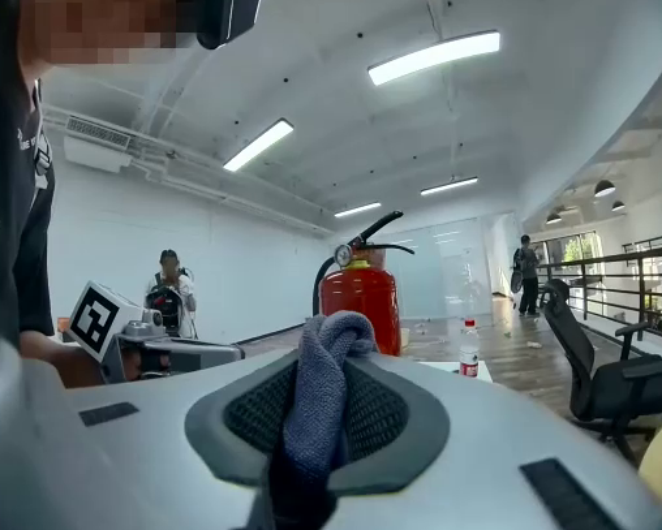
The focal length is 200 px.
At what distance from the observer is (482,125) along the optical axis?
8.611 feet

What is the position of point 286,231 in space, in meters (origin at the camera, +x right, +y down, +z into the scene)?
(-1.192, -0.895, 5.077)

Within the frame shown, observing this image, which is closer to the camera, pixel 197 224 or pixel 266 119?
pixel 266 119

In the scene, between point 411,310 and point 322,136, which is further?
point 411,310

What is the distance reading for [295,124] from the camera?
277.6 centimetres

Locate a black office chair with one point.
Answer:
[606,379]

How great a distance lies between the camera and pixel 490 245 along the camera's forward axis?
4.046 m

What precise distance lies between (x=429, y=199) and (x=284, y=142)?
390.2cm

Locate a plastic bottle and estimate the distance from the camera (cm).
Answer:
(469, 349), 54.8 cm

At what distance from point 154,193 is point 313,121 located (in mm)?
2921

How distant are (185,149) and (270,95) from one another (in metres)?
1.481

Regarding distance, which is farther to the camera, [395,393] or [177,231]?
[177,231]

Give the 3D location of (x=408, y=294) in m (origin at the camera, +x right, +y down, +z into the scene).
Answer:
(1.999, 0.785, 4.917)

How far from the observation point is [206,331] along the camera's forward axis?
310.0 centimetres

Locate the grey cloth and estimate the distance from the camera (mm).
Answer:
(321, 397), 88 mm

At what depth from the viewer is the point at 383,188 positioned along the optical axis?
5119 mm

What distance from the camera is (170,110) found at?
1.653 meters

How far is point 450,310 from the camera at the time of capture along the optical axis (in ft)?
14.189

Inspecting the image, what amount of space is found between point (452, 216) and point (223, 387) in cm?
560.5

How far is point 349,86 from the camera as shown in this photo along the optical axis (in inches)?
84.06
